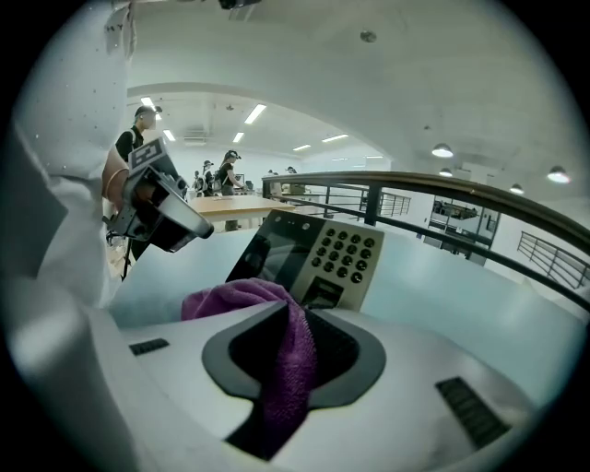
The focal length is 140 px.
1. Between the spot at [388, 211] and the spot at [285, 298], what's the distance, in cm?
approx 559cm
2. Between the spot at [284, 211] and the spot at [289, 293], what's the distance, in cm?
approx 11cm
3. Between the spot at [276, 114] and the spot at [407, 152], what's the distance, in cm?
approx 434cm
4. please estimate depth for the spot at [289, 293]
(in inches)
Roughly 5in from the viewpoint.
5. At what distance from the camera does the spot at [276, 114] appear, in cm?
Around 338cm.
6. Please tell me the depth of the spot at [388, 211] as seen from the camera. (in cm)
The depth is 448cm.
